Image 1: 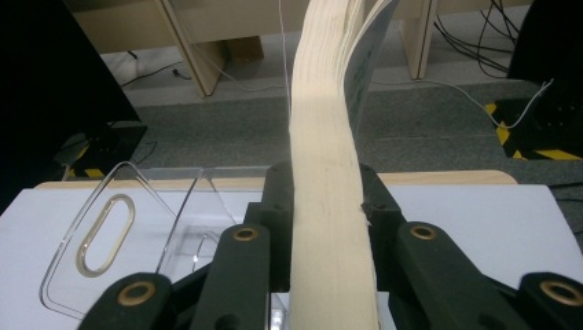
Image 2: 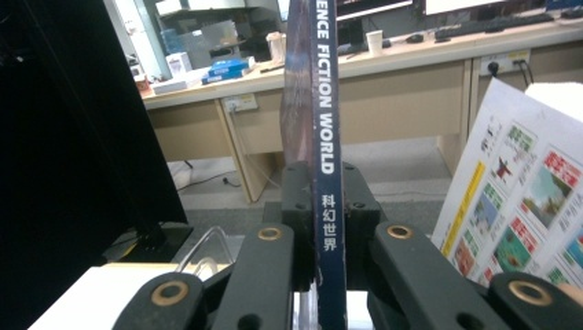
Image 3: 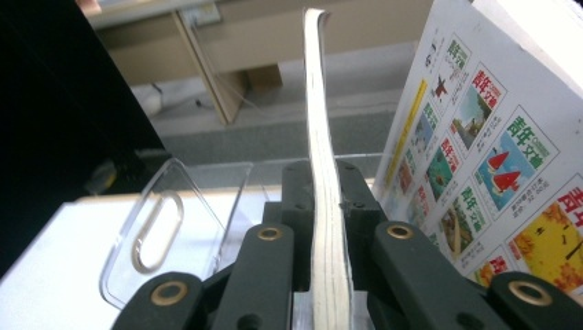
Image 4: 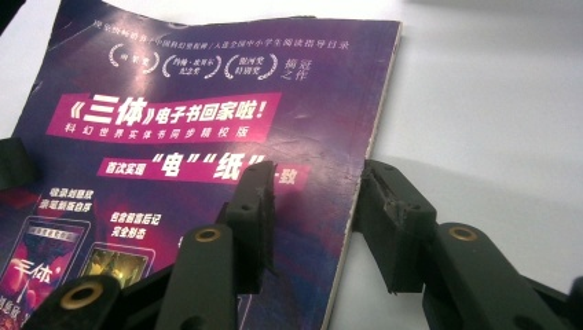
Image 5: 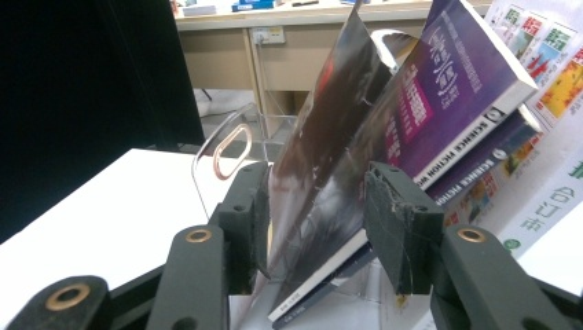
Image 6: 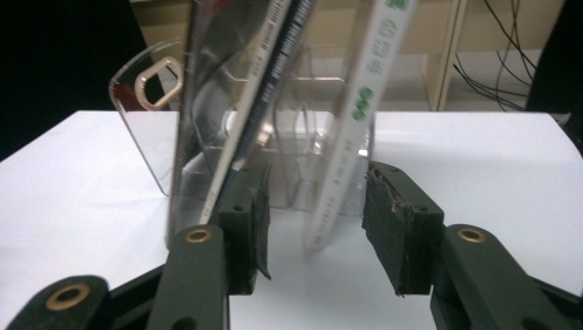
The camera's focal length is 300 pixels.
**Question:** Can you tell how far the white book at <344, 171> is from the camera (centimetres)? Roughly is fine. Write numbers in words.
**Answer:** twenty centimetres

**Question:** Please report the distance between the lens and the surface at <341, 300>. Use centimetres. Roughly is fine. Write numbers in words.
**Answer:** twenty-three centimetres

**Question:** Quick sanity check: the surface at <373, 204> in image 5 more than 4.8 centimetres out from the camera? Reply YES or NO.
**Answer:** YES

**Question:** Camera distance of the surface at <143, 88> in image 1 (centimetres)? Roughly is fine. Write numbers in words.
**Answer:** one hundred ninety-one centimetres

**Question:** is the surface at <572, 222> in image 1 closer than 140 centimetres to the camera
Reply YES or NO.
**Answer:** YES

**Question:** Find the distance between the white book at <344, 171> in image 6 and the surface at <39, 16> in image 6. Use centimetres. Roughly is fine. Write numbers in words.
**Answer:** one hundred fifty-nine centimetres

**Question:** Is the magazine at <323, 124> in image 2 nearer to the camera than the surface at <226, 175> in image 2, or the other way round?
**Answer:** the magazine at <323, 124> in image 2

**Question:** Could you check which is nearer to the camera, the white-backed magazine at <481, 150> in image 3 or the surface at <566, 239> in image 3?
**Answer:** the surface at <566, 239> in image 3

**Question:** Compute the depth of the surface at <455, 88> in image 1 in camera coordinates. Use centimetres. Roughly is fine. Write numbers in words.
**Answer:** one hundred forty-five centimetres

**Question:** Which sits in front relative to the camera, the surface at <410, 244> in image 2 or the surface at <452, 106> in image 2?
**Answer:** the surface at <410, 244> in image 2

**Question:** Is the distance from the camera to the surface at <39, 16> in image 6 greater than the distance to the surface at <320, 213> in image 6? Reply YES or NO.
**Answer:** YES

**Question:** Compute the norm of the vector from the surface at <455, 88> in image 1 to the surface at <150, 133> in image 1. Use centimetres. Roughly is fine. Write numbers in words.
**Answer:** one hundred fifty-seven centimetres

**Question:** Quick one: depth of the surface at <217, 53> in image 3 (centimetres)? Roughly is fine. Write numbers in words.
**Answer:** one hundred forty-nine centimetres

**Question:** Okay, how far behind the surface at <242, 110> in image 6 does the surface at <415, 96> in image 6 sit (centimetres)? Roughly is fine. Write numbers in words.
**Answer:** one hundred fifty-seven centimetres

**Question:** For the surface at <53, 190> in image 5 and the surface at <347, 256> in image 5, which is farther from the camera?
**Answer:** the surface at <53, 190> in image 5

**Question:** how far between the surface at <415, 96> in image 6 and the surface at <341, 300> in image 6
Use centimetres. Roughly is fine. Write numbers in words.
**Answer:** one hundred seventy-four centimetres

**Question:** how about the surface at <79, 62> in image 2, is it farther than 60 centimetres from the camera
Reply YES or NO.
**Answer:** YES

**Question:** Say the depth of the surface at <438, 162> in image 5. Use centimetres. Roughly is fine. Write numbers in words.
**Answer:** thirteen centimetres

